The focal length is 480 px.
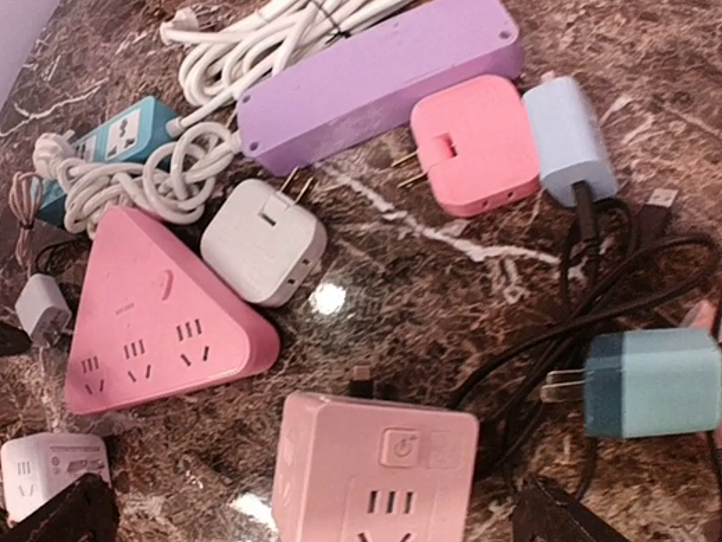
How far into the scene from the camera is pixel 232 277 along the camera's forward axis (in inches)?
9.75

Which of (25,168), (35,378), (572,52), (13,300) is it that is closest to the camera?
(572,52)

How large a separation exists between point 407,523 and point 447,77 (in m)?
0.20

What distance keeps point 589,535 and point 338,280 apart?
186 mm

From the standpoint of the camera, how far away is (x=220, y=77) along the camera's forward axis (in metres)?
0.30

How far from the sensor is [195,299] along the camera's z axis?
22.7cm

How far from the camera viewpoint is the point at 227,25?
33.7cm

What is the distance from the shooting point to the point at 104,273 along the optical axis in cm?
25.0

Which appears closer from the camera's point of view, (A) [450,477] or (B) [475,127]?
(A) [450,477]

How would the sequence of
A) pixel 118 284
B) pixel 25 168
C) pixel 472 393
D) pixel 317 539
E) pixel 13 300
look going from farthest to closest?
1. pixel 25 168
2. pixel 13 300
3. pixel 118 284
4. pixel 472 393
5. pixel 317 539

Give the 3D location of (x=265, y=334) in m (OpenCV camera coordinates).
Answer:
(-0.046, 0.031, 0.229)

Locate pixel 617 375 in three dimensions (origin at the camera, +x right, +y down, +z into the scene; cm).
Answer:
(7.7, 3.1, 12.6)

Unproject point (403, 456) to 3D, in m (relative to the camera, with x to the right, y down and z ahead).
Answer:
(0.014, 0.059, 0.143)

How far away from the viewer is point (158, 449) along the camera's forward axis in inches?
10.11

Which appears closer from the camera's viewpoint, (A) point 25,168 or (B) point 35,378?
(B) point 35,378

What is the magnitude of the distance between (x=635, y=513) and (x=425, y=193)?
18.0 cm

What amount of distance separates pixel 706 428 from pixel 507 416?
0.09 metres

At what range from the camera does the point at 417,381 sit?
214 millimetres

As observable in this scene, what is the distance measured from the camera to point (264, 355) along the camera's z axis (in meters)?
0.23

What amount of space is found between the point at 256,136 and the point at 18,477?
0.832ft

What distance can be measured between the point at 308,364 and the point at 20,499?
0.671ft

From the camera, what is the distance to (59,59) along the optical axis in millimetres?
463
